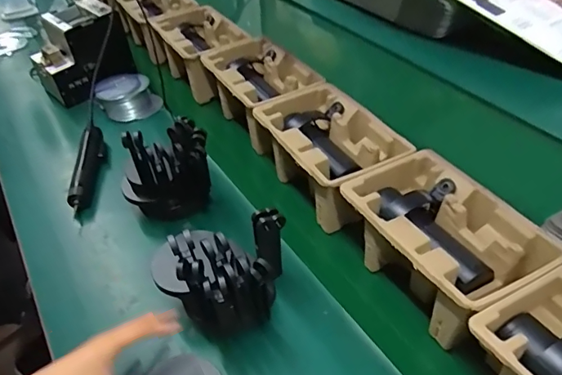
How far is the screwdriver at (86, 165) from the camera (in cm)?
81.7
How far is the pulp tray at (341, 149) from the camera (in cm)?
70.9
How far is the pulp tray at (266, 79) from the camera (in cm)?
87.7
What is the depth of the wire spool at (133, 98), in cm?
97.2
